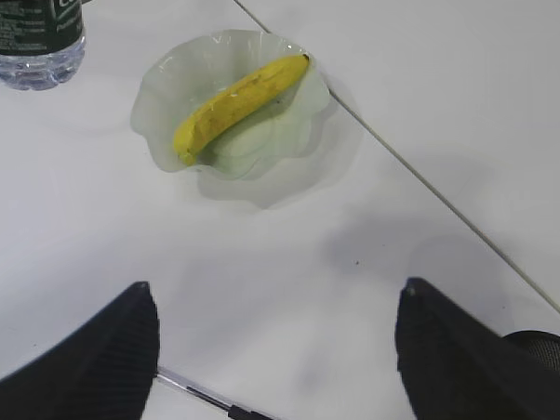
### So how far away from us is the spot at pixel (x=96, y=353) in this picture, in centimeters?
Maybe 8.4 cm.

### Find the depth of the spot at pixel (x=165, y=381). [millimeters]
417 mm.

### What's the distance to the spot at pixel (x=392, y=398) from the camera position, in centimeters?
Roughly 39.3 cm from the viewpoint.

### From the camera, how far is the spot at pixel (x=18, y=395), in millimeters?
Around 71 mm.

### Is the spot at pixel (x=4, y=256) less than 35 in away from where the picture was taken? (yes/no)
yes

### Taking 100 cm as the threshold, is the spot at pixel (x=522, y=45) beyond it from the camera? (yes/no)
no

